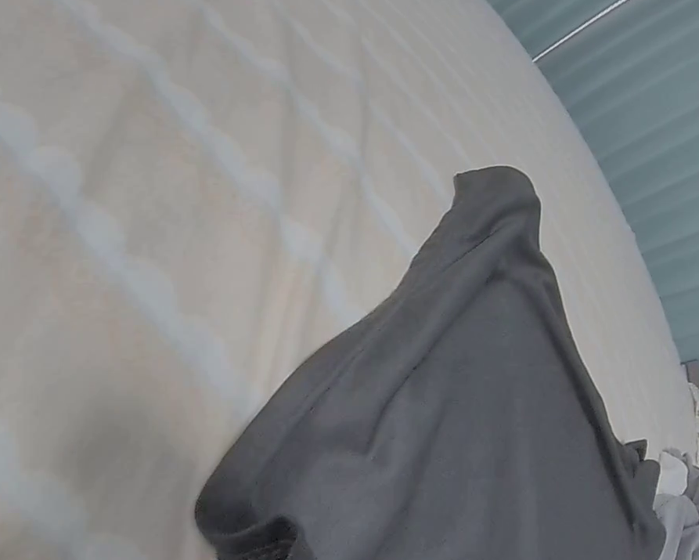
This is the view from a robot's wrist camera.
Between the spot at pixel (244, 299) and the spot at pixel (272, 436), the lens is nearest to the spot at pixel (272, 436).
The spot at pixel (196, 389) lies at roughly 5.2 inches from the camera.
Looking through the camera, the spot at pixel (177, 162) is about 6.6 inches away.
